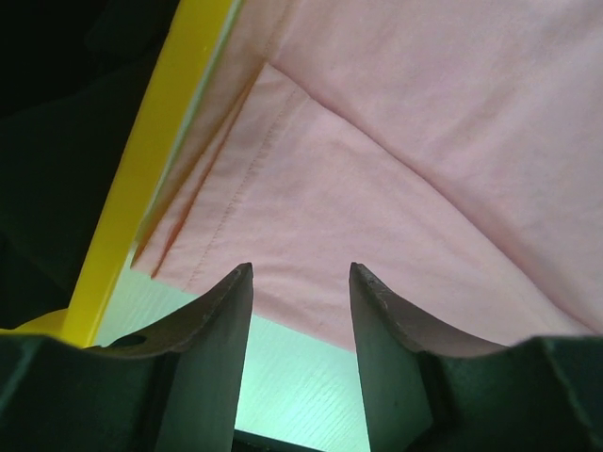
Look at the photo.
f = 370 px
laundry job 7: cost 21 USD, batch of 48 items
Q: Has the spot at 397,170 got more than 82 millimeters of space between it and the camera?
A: yes
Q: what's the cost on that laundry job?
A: The cost is 21 USD.
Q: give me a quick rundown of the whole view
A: Pale pink fabric with a stitched hem lies folded over a light mint-green surface. A yellow strip runs diagonally down the left with a dark area beyond it. Two dark gripper fingers come in from the bottom, open, with fabric visible between them.
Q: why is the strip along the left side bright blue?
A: It isn't blue, the strip on the left is yellow.
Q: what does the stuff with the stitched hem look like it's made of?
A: Soft woven or knit fabric
